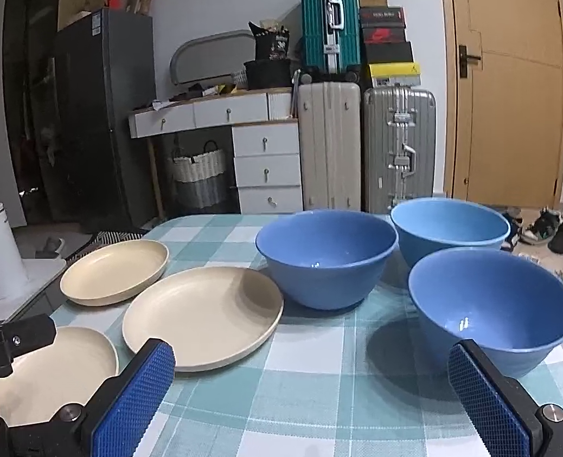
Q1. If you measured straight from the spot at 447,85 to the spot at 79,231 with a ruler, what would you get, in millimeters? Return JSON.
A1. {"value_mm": 2662}

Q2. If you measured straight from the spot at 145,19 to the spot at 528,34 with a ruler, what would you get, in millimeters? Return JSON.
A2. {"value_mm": 2556}

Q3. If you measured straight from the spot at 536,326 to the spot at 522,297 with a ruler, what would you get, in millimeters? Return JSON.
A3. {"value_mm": 39}

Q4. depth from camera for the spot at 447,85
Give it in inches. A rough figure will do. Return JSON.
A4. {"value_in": 68}

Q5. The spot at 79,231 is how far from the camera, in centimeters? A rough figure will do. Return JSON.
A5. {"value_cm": 210}

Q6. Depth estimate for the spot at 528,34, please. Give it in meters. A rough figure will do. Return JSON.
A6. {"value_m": 1.44}

